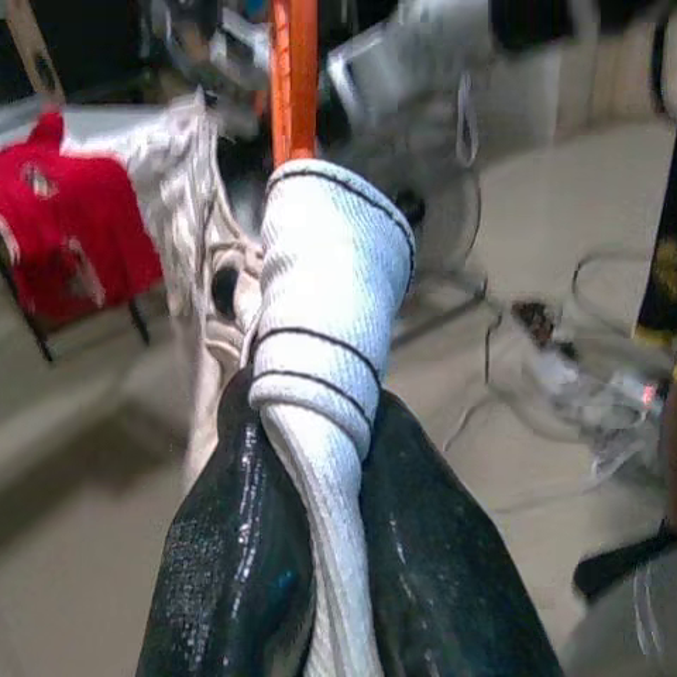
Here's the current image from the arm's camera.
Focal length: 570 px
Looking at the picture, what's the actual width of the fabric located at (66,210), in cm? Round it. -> 20
